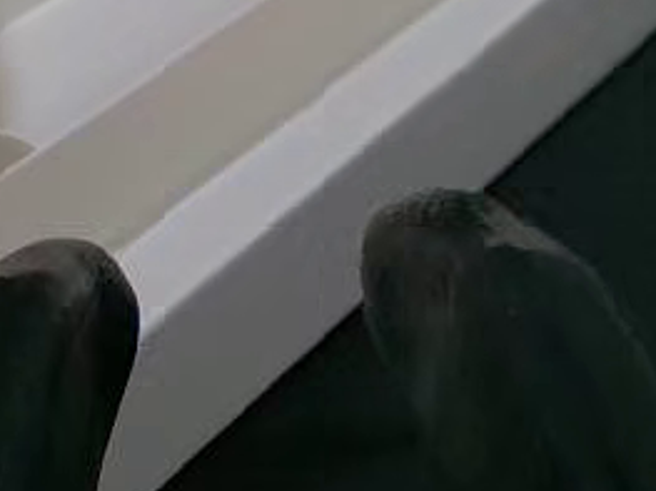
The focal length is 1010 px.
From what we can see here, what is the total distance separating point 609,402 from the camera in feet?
0.217

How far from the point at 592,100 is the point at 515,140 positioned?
42mm

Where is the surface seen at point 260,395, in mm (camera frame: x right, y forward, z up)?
(-12, 171, -25)

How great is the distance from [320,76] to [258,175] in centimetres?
4.5

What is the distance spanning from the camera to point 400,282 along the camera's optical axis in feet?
0.303

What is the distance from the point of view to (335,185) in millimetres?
160

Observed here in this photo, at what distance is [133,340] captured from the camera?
93 mm

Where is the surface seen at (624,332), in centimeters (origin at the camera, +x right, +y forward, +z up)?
(2.0, 7.4, -0.6)

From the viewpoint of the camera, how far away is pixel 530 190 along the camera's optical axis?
8.20 inches

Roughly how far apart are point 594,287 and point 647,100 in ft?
0.529

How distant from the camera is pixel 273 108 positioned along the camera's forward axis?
0.190m

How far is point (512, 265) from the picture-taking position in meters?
0.079

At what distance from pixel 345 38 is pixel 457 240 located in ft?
0.407

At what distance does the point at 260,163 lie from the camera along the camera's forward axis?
0.166 metres

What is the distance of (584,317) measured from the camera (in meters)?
0.073

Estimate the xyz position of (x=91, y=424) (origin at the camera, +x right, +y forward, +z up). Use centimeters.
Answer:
(-1.8, 7.5, -1.3)
